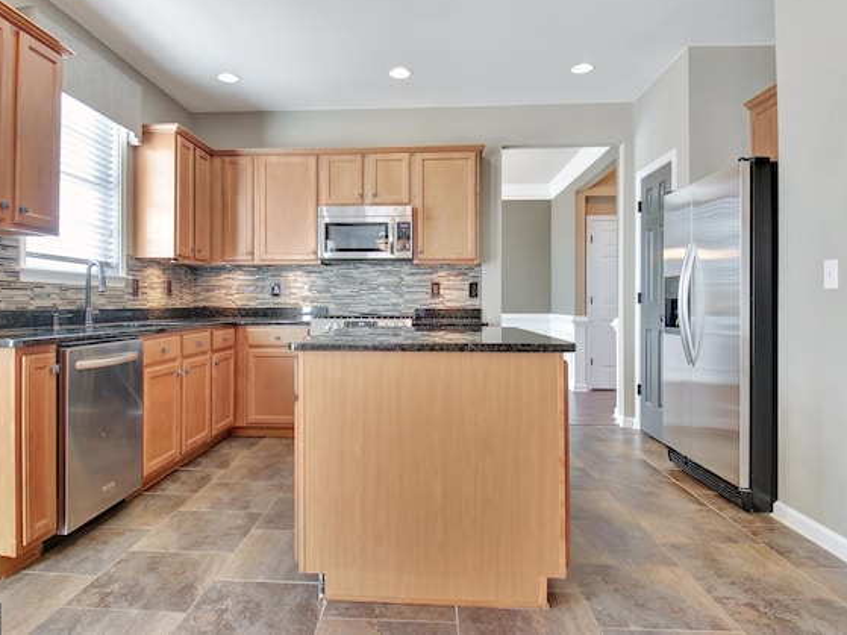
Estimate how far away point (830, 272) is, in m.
1.993
